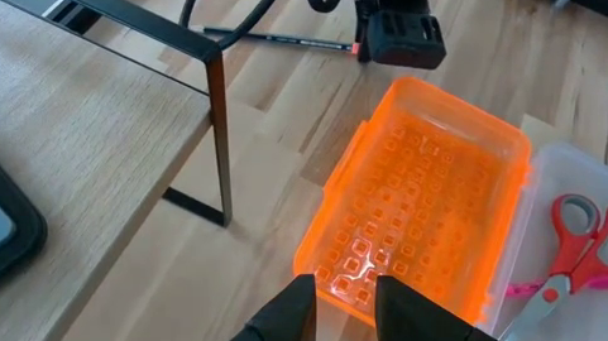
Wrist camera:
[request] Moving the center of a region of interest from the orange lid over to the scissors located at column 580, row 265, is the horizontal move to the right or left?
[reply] Right
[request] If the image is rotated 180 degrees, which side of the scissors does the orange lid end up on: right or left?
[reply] Right
